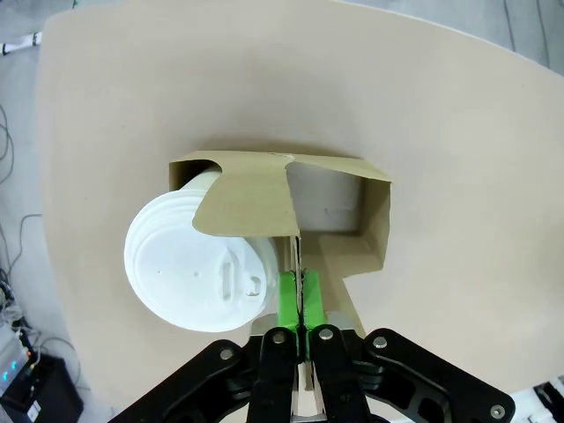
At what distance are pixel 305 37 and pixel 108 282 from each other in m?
0.370

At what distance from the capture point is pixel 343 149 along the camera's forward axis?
0.325m

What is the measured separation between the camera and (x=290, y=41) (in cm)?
29.1

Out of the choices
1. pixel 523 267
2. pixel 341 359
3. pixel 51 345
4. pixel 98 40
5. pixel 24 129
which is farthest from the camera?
pixel 51 345

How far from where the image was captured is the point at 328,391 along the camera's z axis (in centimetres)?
7.7

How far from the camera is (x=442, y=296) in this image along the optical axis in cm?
38.3

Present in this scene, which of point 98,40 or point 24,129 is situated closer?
point 98,40

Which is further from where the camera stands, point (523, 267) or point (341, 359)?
point (523, 267)

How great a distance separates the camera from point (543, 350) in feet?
1.445

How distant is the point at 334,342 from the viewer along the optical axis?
9.7 centimetres

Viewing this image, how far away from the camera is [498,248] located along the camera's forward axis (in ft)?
1.200

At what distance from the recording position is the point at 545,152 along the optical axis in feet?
1.076

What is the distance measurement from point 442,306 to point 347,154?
248 millimetres

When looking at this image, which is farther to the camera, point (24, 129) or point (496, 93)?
point (24, 129)

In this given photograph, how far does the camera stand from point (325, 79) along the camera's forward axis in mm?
303

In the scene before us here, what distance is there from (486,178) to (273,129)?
26.4 centimetres

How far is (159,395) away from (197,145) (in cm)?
27.5

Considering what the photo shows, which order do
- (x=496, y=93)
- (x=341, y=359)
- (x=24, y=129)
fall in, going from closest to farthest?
(x=341, y=359) → (x=496, y=93) → (x=24, y=129)

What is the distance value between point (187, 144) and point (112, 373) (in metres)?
0.375

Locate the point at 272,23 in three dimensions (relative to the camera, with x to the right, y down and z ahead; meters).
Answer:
(-0.009, -0.196, 0.284)

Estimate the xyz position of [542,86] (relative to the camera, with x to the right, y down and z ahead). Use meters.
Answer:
(0.352, -0.175, 0.301)

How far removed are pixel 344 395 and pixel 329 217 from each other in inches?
10.88

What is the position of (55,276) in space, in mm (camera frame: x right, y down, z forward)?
(-314, 83, 360)
